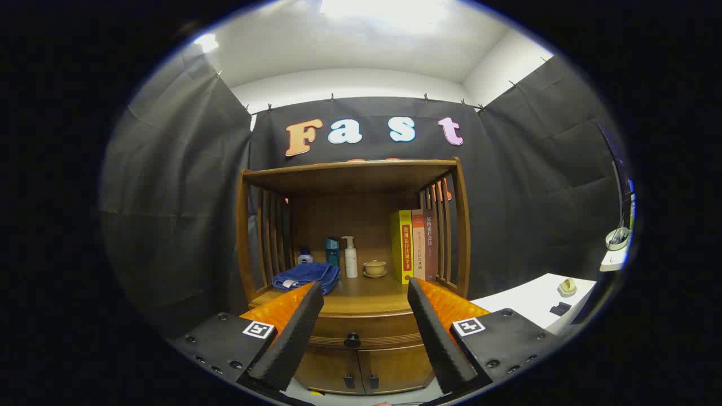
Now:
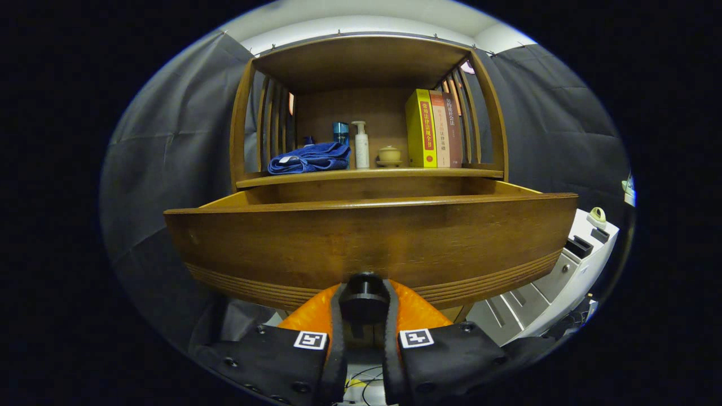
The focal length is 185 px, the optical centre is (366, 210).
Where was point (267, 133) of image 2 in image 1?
[267, 247]
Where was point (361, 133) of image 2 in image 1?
[350, 247]
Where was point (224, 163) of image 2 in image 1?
[224, 245]
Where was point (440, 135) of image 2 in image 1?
[417, 256]
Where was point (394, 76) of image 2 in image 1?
[380, 188]
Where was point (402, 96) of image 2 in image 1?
[387, 203]
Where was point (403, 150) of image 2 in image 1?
[387, 261]
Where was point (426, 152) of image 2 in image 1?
[405, 273]
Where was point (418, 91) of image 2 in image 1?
[401, 213]
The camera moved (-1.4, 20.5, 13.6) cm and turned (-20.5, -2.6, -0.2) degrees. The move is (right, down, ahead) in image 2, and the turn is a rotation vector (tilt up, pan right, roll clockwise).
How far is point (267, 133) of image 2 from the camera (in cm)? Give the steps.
Match in image 1: (267, 247)
Lens distortion: too large to triangulate
Depth by eye ≈ 42.9 cm
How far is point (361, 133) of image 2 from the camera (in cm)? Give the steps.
Match in image 1: (350, 247)
Lens distortion: too large to triangulate
Depth by eye ≈ 58.2 cm
